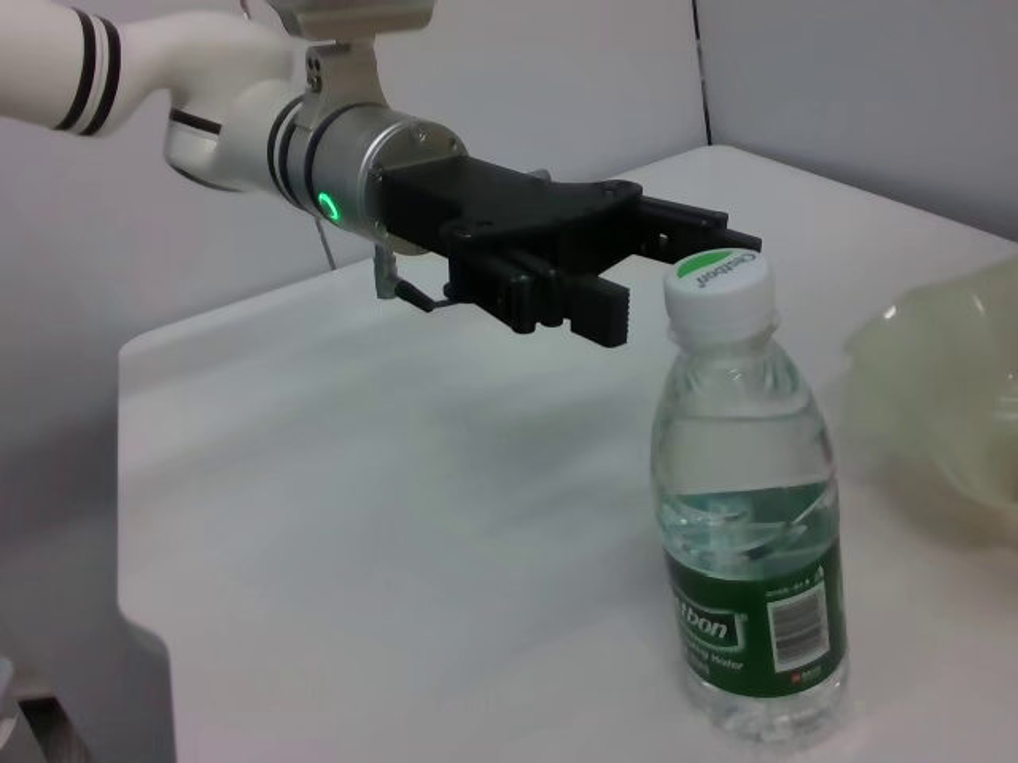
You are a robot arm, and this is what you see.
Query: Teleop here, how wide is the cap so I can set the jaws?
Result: 1.2 inches
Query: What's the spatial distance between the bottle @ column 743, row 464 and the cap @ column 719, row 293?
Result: 2.3 inches
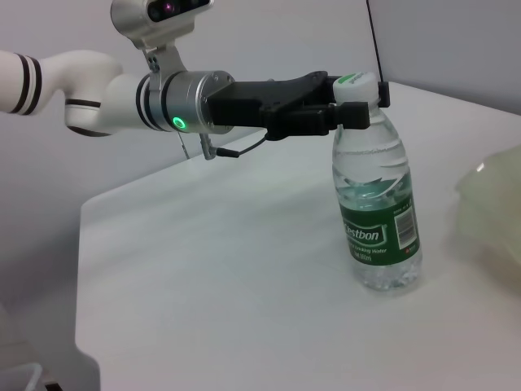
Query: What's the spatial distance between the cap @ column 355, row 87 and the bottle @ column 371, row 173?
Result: 2.6 inches
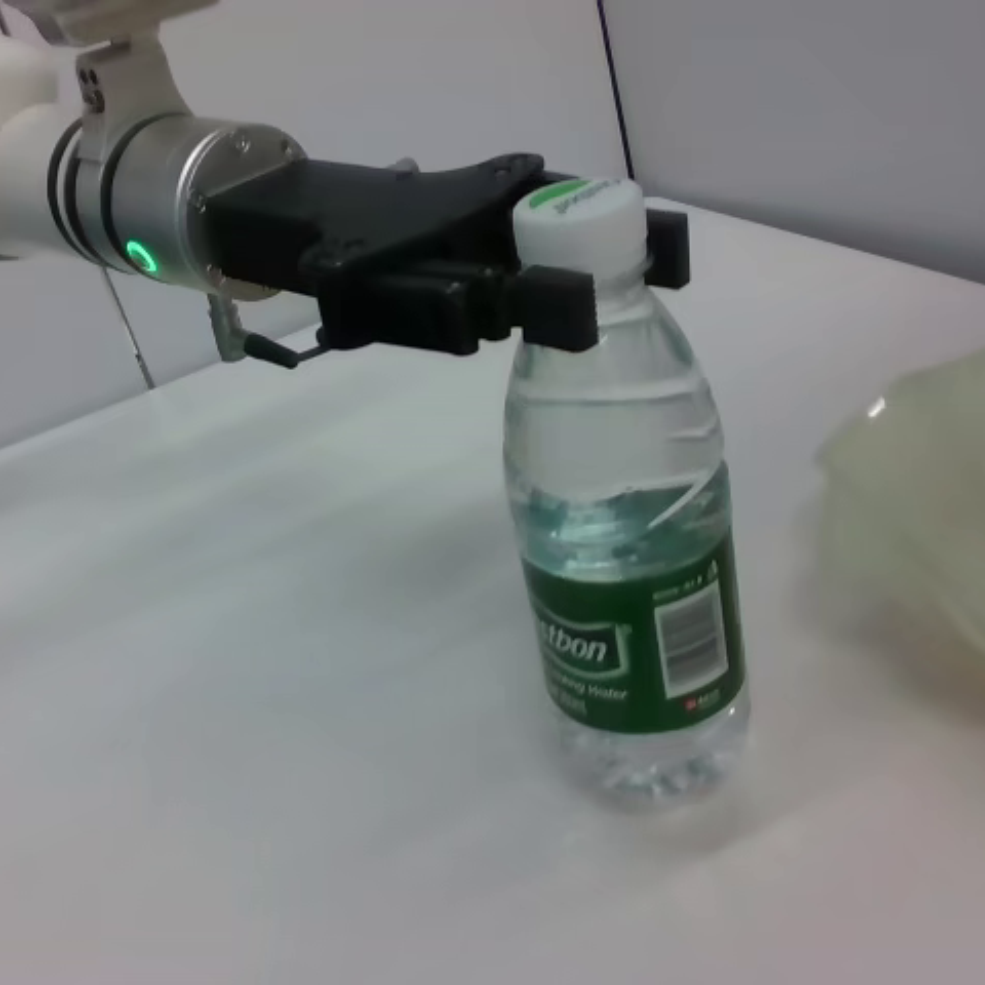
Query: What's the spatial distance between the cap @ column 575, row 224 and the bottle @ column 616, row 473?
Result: 2.7 inches
